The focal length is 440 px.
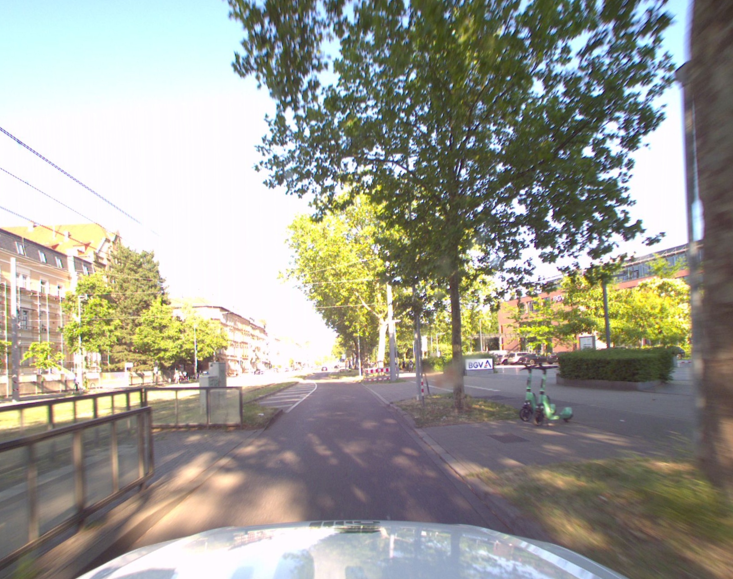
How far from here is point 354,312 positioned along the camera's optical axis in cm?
4479

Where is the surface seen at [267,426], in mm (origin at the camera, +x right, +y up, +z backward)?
(-2278, -3086, -9540)

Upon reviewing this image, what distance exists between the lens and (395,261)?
502 inches

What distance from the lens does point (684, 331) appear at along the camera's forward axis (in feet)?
120

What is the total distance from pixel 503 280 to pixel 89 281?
38.4 m

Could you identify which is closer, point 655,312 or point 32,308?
point 655,312

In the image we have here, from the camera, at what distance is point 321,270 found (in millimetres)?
37102

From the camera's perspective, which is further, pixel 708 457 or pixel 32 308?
pixel 32 308

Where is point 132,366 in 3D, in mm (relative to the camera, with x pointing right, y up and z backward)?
(-34163, -11109, -60772)

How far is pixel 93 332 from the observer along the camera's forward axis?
38.1 m

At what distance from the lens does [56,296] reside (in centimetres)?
5323

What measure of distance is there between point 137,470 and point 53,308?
61747 millimetres

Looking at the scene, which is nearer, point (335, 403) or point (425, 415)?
point (425, 415)

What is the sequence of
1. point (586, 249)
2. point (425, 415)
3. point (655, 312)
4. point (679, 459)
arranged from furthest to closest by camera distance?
point (655, 312)
point (586, 249)
point (425, 415)
point (679, 459)

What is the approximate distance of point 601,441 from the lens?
684 cm

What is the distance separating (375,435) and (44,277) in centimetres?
6063

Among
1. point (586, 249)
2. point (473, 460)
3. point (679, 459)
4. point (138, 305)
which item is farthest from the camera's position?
point (138, 305)

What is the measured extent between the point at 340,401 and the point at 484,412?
6791 millimetres

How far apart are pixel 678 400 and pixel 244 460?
1084cm

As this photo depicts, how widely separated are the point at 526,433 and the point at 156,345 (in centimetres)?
5256

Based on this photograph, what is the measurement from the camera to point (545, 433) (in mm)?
7654

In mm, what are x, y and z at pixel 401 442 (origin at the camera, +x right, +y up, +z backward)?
(616, -2740, -7676)

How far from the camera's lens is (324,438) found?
801 centimetres
